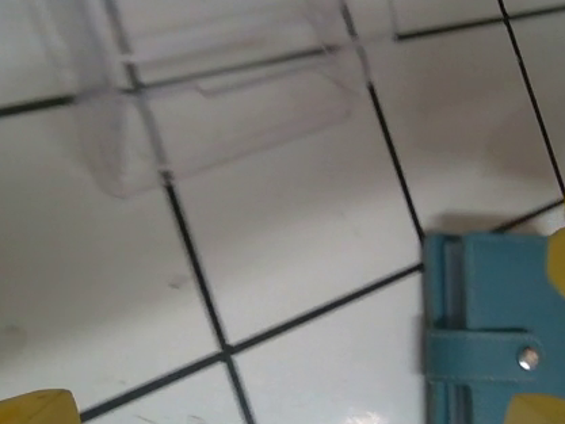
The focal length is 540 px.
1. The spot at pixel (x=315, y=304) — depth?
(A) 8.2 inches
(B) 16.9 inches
(A)
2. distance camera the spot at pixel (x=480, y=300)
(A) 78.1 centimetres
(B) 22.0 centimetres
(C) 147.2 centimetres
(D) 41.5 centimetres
(B)
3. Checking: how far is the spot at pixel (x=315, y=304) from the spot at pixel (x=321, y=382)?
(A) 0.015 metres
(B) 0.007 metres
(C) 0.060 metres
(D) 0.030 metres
(D)
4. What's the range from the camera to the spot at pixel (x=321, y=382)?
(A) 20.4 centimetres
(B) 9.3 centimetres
(A)
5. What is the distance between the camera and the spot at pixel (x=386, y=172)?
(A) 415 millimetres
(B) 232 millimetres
(B)
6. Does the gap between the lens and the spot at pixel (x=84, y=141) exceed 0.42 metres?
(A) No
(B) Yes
(A)
